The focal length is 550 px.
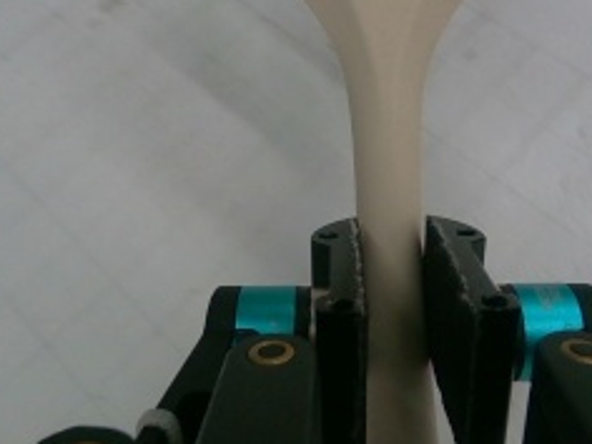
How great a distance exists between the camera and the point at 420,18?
0.347 feet

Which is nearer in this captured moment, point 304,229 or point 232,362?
point 232,362

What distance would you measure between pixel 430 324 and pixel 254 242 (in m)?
0.074

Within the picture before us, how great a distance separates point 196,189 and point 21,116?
6.8 cm

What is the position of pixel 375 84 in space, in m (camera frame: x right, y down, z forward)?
(0.015, -0.025, 0.100)

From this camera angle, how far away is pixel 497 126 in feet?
0.525

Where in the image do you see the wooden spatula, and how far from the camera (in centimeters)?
(390, 134), 9.7 centimeters

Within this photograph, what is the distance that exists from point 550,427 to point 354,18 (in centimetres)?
7.8

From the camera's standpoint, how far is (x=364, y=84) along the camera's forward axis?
10.0 centimetres

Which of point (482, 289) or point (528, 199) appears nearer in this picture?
point (482, 289)

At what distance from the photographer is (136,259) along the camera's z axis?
6.20 inches

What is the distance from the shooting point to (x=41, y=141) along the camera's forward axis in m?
0.180

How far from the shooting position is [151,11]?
7.83 inches

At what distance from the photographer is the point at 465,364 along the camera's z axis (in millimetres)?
73

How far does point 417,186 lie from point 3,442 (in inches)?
4.81

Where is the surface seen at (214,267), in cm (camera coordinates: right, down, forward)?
(-2.2, 1.3, 15.3)

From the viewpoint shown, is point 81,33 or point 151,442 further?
point 81,33

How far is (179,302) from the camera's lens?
150mm
